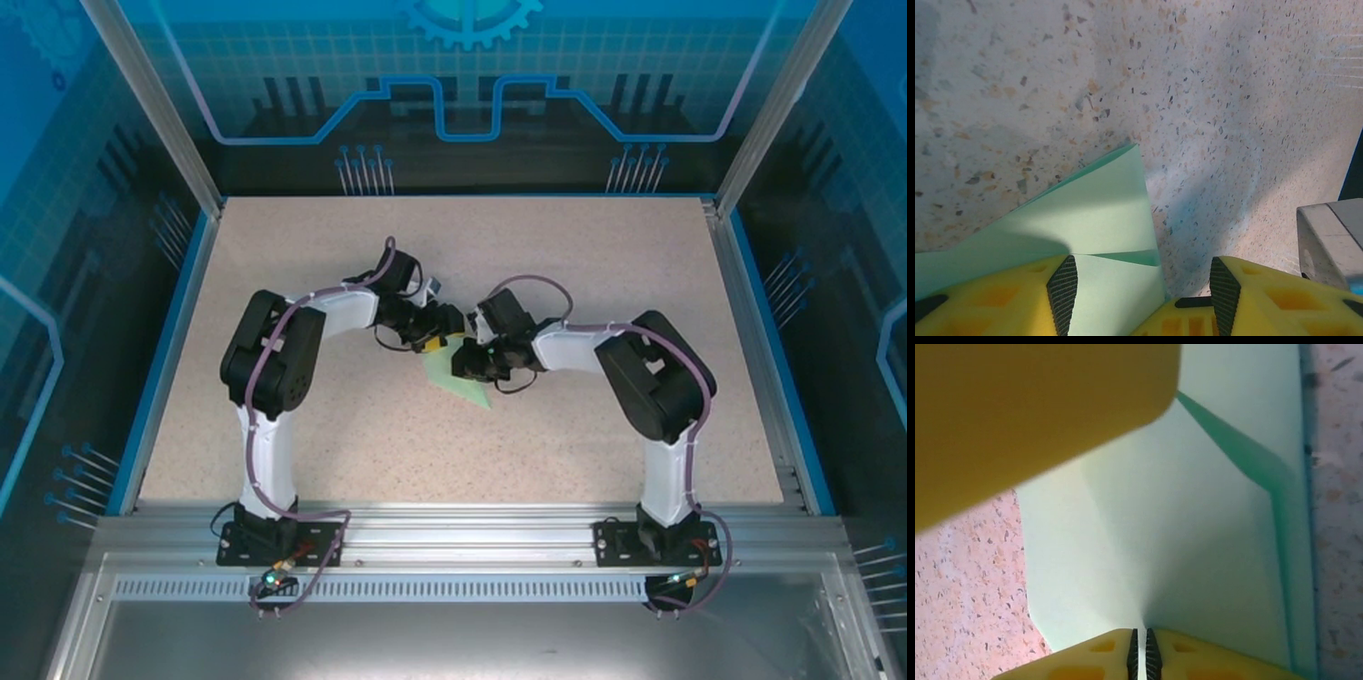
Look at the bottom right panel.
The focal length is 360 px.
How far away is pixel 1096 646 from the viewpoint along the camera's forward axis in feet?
0.26

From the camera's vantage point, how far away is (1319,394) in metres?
0.06

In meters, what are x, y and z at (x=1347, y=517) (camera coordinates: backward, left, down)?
(-0.062, -0.036, 0.001)

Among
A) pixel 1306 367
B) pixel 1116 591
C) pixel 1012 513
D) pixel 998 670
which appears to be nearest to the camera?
pixel 1306 367

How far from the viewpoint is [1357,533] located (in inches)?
2.40

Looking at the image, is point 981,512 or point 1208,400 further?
point 981,512

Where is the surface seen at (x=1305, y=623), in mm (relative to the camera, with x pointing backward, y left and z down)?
(-69, -32, 22)

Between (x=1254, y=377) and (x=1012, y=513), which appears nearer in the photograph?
(x=1254, y=377)

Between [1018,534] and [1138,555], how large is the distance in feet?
0.19

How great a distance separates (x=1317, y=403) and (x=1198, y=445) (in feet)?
0.08

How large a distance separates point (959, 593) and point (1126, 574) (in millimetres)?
115

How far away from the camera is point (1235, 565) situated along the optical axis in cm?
7.5

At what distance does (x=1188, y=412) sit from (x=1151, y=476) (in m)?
0.02

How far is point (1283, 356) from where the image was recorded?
6.4 cm

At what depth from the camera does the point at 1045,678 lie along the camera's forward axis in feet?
0.22

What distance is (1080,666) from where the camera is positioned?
0.07 metres

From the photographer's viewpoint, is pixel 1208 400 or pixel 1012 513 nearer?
pixel 1208 400

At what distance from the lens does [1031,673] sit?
0.219 ft

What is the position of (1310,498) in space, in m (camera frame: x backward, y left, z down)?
(-0.065, -0.031, -0.003)

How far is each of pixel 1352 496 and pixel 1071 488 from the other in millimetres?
70

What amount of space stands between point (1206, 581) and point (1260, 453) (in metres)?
0.03

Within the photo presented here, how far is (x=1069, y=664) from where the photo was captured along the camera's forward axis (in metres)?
0.07

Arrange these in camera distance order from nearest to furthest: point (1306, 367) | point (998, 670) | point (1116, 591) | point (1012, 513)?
point (1306, 367) < point (1116, 591) < point (1012, 513) < point (998, 670)
